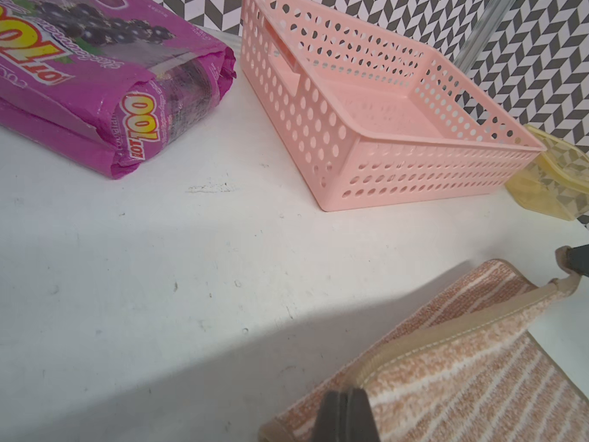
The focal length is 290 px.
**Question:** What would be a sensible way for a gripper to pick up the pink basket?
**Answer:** Pinch it by its rim.

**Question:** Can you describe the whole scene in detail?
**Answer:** A striped brown and whitish cloth with a tan border lies partly lifted on a white surface, with dark gripper tips at its edges. Behind it are a pink perforated plastic basket, a purple package with pictures of dark fruit, and a yellow see-through container. The background has a black, white and grey geometric pattern.

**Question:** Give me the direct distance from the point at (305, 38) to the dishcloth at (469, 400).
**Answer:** 39.9cm

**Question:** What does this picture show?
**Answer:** It shows a striped cloth being handled on a white tabletop, near a pink plastic basket, a purple package and a yellow container.

